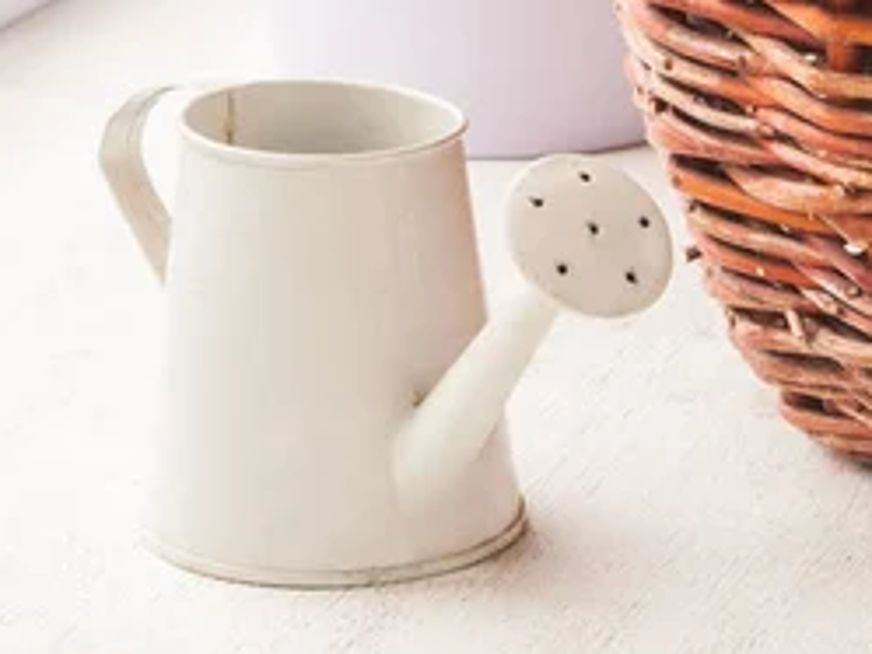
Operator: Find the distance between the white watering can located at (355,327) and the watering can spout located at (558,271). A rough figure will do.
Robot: 5 cm
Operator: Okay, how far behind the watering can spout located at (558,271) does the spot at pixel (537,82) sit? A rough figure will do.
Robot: 26 cm
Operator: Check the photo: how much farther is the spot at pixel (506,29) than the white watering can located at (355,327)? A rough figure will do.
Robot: 24 cm
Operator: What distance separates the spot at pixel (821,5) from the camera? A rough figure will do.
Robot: 86 cm
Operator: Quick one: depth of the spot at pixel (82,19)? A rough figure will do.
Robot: 124 cm
